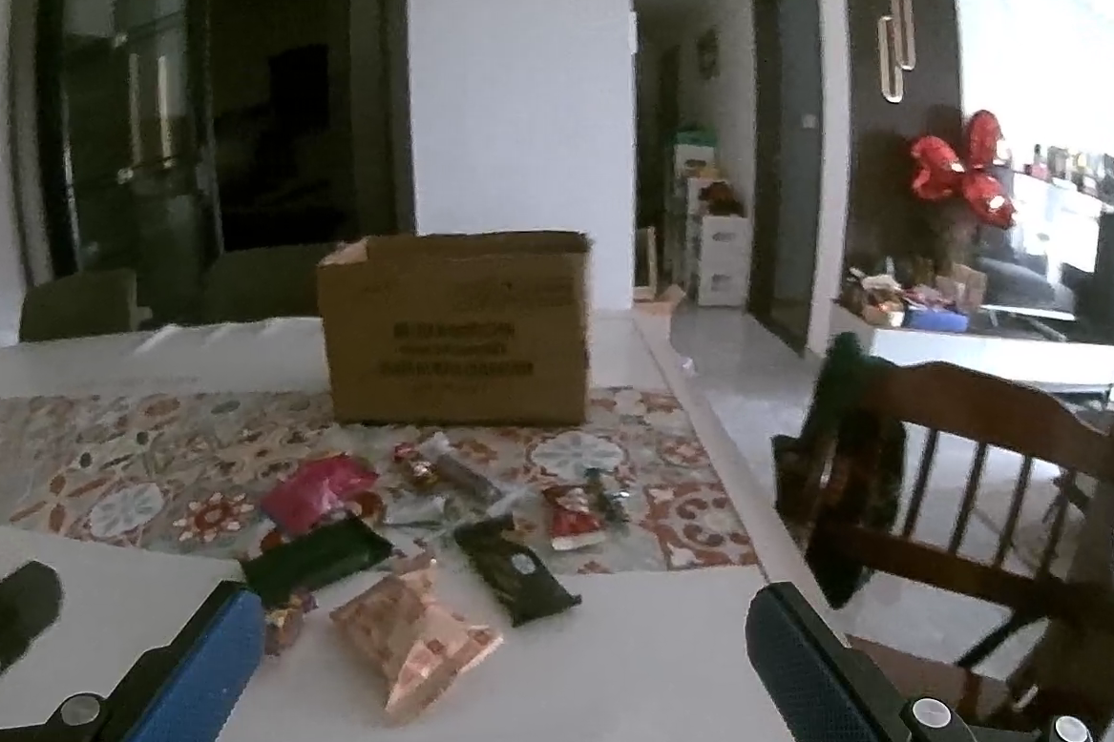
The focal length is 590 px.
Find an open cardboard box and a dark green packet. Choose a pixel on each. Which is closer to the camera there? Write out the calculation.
Open cardboard box: pixel (460, 344), depth: about 49.2 cm
Dark green packet: pixel (317, 559), depth: about 34.1 cm
Comparison: 34.1 < 49.2
Closer: dark green packet
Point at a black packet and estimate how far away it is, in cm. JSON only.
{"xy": [517, 578], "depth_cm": 32.7}
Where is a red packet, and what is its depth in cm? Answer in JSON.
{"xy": [575, 516], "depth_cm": 36.8}
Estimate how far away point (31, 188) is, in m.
1.531
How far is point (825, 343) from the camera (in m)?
2.493
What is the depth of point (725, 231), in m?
3.444
